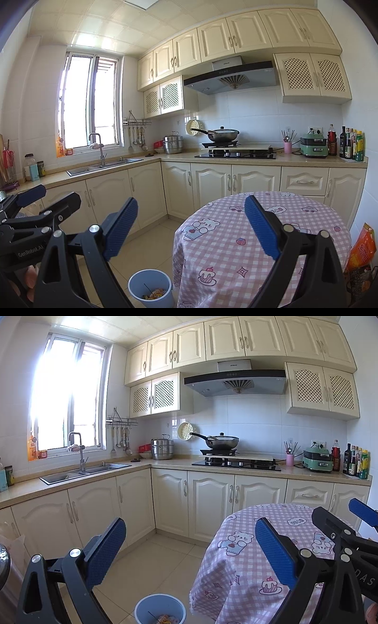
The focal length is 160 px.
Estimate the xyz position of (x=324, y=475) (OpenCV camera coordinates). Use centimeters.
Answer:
(101.1, 3.4, 90.1)

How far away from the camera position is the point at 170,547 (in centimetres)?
143.4

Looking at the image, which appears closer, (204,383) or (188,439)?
(204,383)

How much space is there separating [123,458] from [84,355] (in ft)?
4.767

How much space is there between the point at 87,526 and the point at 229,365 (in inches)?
68.77

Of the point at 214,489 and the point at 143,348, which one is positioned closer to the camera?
the point at 214,489

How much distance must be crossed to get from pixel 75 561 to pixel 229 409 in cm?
182.7

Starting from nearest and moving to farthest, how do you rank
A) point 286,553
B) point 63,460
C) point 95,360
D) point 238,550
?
point 286,553 < point 238,550 < point 63,460 < point 95,360

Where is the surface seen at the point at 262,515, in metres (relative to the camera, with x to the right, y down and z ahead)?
(0.301, 0.185, 0.596)

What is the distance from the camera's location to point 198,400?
1814 mm

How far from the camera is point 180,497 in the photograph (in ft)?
4.769

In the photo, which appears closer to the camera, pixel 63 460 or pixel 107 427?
pixel 63 460

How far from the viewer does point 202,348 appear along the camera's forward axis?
49.06 inches

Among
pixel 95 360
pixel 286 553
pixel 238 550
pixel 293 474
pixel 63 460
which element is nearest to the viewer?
pixel 286 553

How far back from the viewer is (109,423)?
1.668m

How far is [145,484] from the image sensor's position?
149.9cm

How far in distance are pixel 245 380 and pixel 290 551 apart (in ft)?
4.897

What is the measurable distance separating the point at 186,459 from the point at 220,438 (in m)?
0.583

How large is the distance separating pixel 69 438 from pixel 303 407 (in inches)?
79.33

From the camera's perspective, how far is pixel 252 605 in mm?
266

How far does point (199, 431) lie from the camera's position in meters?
1.867

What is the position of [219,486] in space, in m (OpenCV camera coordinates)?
(0.245, 0.130, 1.259)

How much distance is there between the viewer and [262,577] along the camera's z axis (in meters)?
0.282
